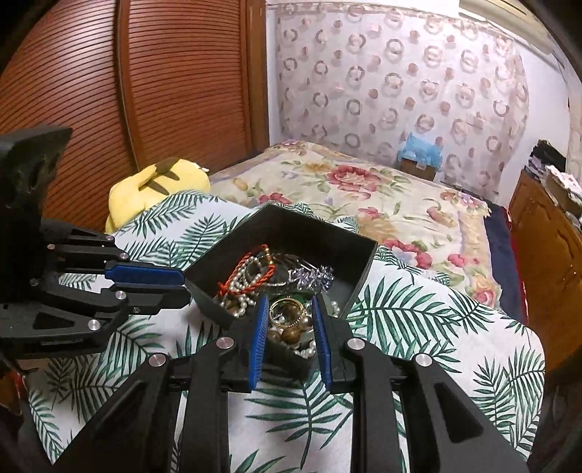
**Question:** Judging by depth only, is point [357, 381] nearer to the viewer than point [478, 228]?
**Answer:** Yes.

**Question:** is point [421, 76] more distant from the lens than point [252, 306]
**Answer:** Yes.

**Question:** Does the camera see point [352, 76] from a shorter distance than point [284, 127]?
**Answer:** Yes.

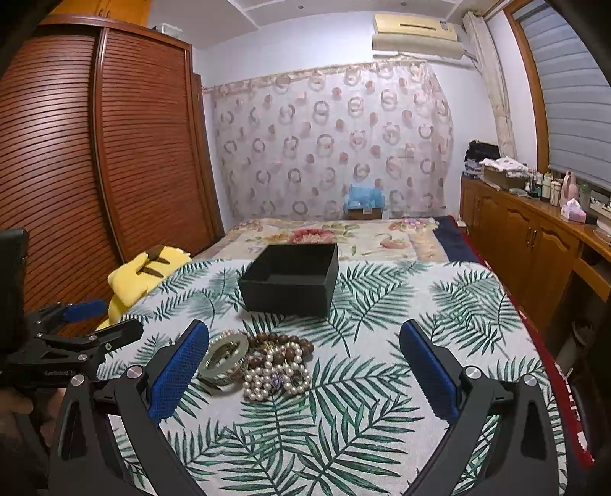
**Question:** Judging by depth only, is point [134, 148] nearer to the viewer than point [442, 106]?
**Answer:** Yes.

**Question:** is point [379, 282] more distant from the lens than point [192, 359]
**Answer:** Yes.

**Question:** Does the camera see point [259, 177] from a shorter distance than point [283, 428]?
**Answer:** No.

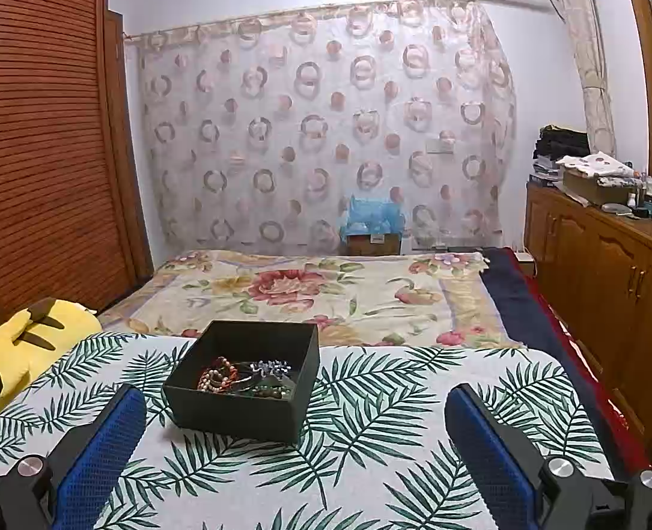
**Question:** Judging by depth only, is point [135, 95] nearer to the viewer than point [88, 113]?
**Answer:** No.

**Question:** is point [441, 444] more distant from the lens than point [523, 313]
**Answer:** No.

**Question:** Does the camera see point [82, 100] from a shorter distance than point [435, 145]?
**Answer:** Yes.

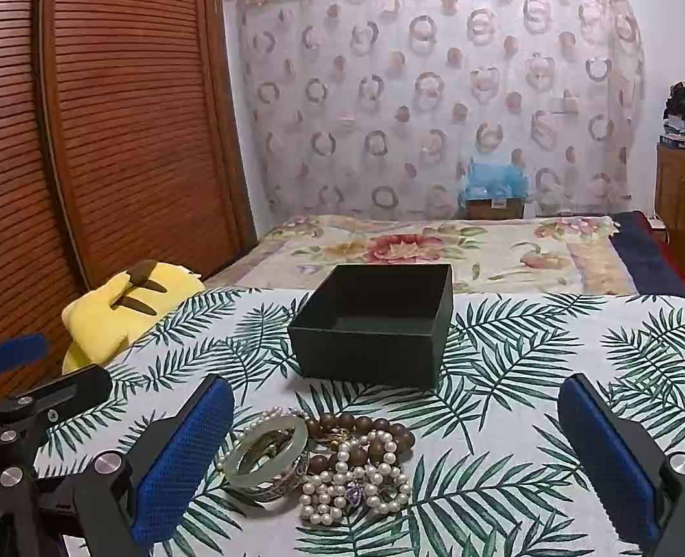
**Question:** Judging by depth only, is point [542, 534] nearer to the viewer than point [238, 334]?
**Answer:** Yes.

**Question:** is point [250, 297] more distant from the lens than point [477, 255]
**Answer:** No.

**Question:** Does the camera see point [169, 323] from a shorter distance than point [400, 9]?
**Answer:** Yes.

